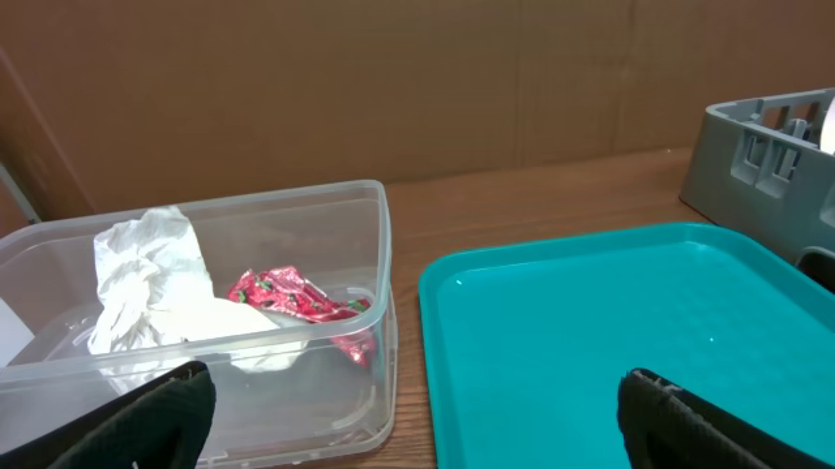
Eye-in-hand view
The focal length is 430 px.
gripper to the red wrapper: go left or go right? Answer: left
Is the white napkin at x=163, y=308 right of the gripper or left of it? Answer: left
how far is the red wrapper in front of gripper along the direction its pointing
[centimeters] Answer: 22.2 cm
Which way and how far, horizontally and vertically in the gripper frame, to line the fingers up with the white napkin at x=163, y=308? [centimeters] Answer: left 19.3 cm, down 11.7 cm
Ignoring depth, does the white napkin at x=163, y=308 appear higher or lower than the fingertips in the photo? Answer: higher
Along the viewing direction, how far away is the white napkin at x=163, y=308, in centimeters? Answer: 31.8 cm
